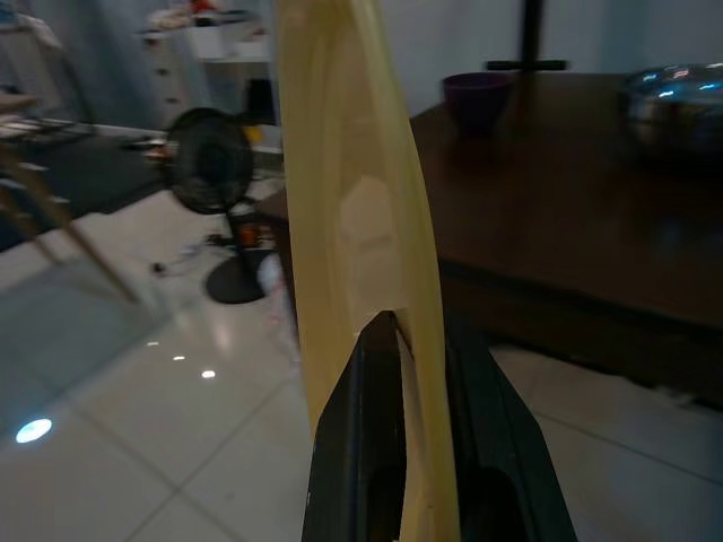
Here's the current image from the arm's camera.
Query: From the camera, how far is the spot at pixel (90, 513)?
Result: 89.1 cm.
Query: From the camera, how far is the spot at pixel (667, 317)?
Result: 24.7 cm.
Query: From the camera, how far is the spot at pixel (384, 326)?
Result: 9.2 cm.
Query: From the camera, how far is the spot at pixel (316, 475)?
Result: 6.7 cm.
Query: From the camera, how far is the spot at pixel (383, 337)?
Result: 8.8 cm.
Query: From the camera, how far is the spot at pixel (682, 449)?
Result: 87.5 cm.
